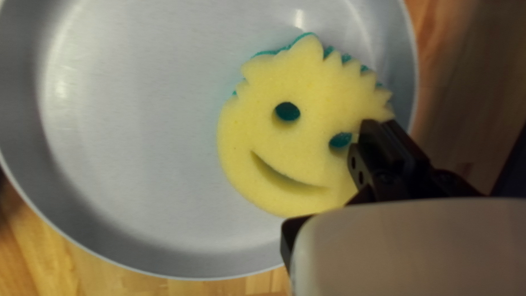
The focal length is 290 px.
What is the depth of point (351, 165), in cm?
14.6
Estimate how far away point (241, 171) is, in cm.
16.5
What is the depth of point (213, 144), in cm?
20.2
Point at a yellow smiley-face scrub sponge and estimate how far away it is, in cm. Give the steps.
Pixel: (263, 126)
Edge pixels: (260, 208), (337, 51)
Apparent span = √((337 − 260)² + (208 − 51)²) = 175 px
Real span ≈ 9.6 cm
Distance = focal length × real span / apparent span = 290 × 9.6 / 175 = 15.9 cm
